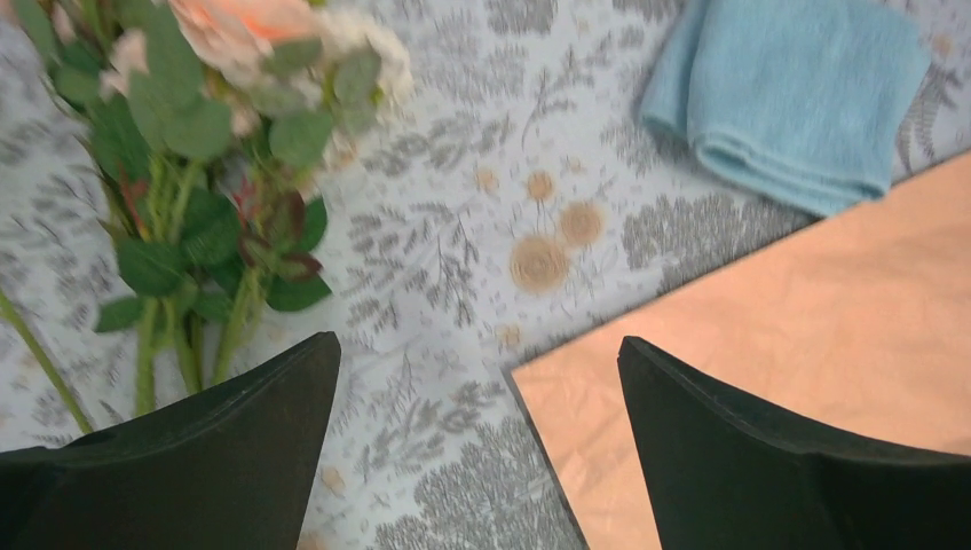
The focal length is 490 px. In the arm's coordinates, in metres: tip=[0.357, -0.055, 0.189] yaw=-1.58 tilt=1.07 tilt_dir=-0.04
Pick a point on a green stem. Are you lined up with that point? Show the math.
Green stem: at (8, 312)
Going straight down, the gripper lands at: (471, 360)
Error right in the picture ~ -0.294 m
Error up in the picture ~ 0.028 m
Picture right, in the arm's axes = (cos(yaw), sin(yaw)) = (cos(-1.58), sin(-1.58)) = (-0.009, -1.000)
Picture up, in the arm's axes = (-sin(yaw), cos(yaw)) = (1.000, -0.009)
Move = error right * picture right + error up * picture up = -0.294 * (-0.009, -1.000) + 0.028 * (1.000, -0.009) = (0.031, 0.294) m
Goal = tip + move = (0.357, -0.055) + (0.031, 0.294) = (0.388, 0.239) m
Length of the move = sqrt(0.031**2 + 0.294**2) = 0.296 m
Lined up (within 0.02 m)? 0.296 >= 0.02, so no
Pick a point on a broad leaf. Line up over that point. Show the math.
Broad leaf: at (119, 315)
Going straight down, the gripper lands at: (471, 360)
Error right in the picture ~ -0.193 m
Error up in the picture ~ 0.021 m
Picture right, in the arm's axes = (cos(yaw), sin(yaw)) = (cos(-1.58), sin(-1.58)) = (-0.009, -1.000)
Picture up, in the arm's axes = (-sin(yaw), cos(yaw)) = (1.000, -0.009)
Move = error right * picture right + error up * picture up = -0.193 * (-0.009, -1.000) + 0.021 * (1.000, -0.009) = (0.023, 0.193) m
Goal = tip + move = (0.357, -0.055) + (0.023, 0.193) = (0.380, 0.138) m
Length of the move = sqrt(0.023**2 + 0.193**2) = 0.194 m
Lined up to begin with (within 0.02 m)? 0.194 >= 0.02, so no
